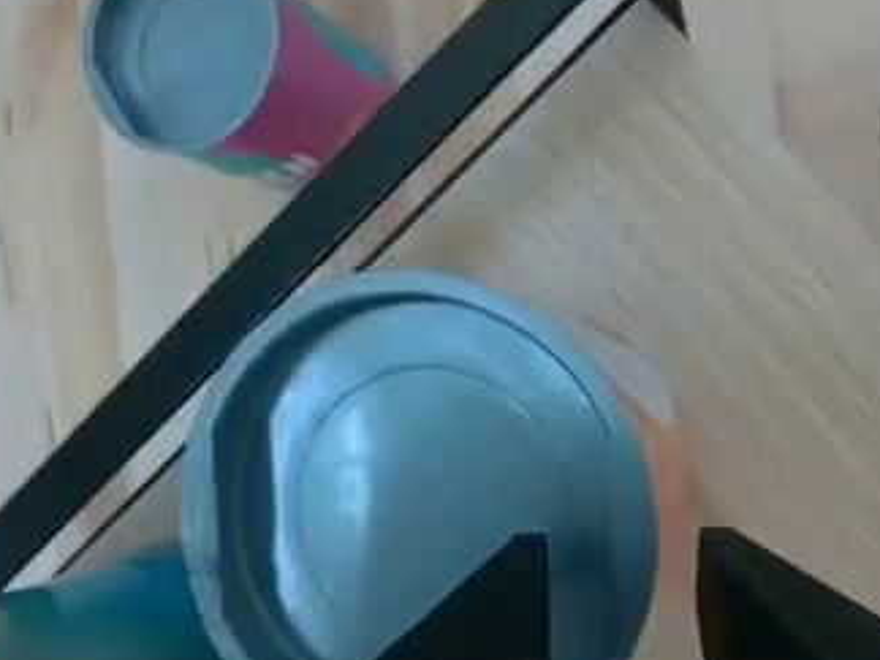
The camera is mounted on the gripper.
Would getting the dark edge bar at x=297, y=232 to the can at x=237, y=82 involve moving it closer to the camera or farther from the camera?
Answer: farther
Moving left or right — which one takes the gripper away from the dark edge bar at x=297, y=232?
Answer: right
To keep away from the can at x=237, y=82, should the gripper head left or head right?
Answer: right
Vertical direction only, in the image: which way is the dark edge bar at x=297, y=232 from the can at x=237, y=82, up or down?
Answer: down
